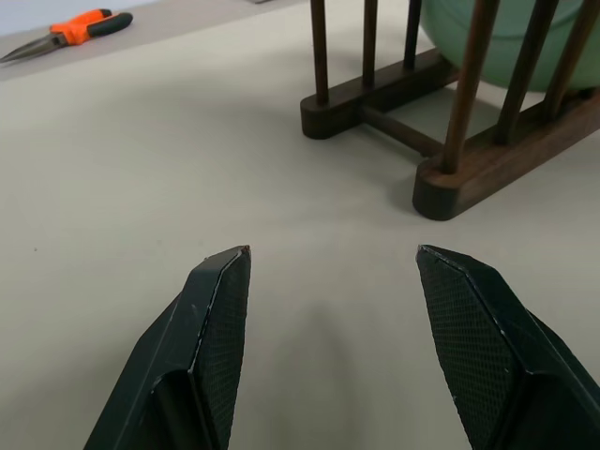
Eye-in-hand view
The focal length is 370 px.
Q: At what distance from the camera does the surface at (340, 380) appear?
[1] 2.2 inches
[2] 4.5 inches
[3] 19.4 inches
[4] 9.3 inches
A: [2] 4.5 inches
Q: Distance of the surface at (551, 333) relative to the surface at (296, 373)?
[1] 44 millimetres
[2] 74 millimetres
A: [2] 74 millimetres
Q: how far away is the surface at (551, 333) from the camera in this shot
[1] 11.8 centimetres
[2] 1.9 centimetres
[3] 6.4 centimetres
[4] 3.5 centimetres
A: [3] 6.4 centimetres
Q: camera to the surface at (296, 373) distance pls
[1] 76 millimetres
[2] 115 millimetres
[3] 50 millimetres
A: [2] 115 millimetres
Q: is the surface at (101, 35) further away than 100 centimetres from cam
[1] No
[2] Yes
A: [1] No
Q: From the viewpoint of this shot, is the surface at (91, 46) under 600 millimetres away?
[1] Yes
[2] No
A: [1] Yes
